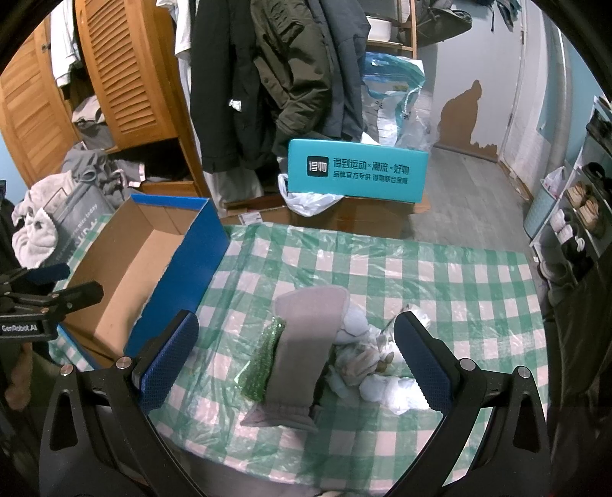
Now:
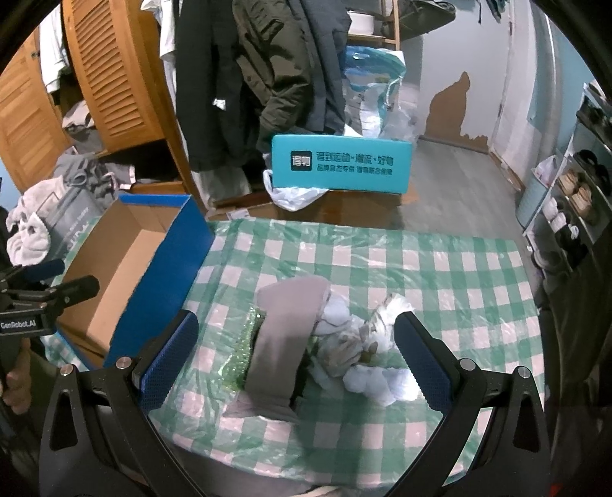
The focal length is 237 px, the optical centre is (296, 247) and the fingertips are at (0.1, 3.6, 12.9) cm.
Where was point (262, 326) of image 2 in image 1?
[282, 335]
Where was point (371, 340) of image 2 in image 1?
[388, 350]
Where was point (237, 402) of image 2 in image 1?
[256, 411]
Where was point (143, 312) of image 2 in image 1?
[158, 316]
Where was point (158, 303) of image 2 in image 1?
[174, 307]
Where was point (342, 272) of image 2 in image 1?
[360, 281]
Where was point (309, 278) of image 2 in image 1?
[328, 287]
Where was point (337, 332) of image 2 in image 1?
[355, 342]
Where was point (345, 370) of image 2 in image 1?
[362, 379]
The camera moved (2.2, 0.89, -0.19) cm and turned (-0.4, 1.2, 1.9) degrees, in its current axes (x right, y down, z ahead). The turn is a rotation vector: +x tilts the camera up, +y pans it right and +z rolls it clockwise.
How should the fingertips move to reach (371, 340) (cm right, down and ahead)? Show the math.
In image 1: (388, 350)
Lens distortion: too large to triangulate
Depth ≈ 26.9 cm
Right of the camera ≈ 9.4 cm
Down from the camera ≈ 11.6 cm
From the fingertips = (right, down, depth) − fingertips = (9.4, 11.6, 26.9) − (0.1, 3.6, 12.9) = (9.3, 8.0, 14.0) cm
Between the fingers? no
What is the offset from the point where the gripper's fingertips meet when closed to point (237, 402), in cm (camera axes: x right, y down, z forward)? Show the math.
In image 1: (256, 411)
Lens distortion: too large to triangulate
Depth ≈ 20.8 cm
Right of the camera ≈ -6.3 cm
Down from the camera ≈ 16.6 cm
From the fingertips = (right, down, depth) − fingertips = (-6.3, 16.6, 20.8) − (0.1, 3.6, 12.9) = (-6.4, 13.0, 7.9) cm
Between the fingers? no
